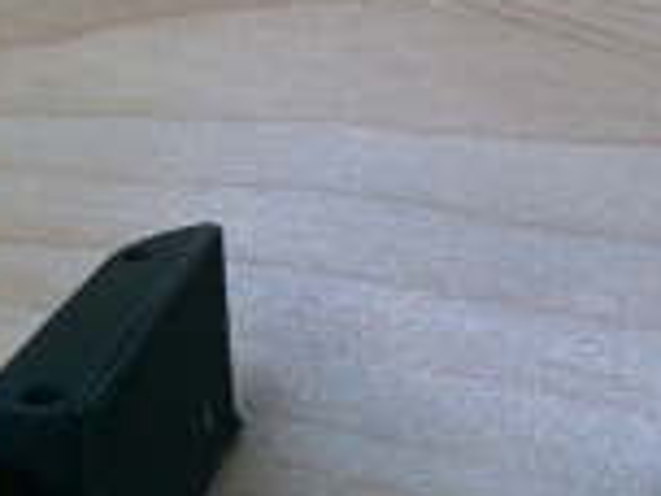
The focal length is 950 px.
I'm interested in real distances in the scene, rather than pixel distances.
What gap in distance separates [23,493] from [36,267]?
0.057m

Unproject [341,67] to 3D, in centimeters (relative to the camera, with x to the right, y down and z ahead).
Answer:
(0.2, -2.5, 13.0)

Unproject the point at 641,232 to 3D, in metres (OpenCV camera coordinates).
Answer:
(0.038, -0.002, 0.113)

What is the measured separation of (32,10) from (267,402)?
71mm

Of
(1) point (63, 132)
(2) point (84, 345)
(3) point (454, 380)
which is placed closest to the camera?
(2) point (84, 345)

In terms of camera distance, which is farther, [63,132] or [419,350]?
[63,132]

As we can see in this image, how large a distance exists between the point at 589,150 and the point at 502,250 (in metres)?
0.019

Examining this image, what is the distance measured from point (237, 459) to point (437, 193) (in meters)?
0.040

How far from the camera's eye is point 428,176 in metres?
0.120

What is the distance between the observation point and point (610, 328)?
10.7 cm

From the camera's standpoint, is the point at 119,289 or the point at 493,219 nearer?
the point at 119,289

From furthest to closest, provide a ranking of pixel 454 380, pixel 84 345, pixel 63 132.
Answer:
pixel 63 132
pixel 454 380
pixel 84 345

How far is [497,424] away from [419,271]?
21 millimetres

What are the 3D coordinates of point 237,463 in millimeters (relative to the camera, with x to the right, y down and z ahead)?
(-10, 23, 105)

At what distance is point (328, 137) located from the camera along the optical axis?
0.410 ft

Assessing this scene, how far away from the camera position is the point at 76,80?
0.134 meters

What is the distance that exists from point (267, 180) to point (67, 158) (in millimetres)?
27

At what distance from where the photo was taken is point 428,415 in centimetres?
10.5

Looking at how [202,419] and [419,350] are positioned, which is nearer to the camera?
[202,419]

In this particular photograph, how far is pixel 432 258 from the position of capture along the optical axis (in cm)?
11.5

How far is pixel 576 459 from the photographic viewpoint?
0.101 m

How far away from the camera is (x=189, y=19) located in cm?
13.8

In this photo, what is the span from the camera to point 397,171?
0.398 ft
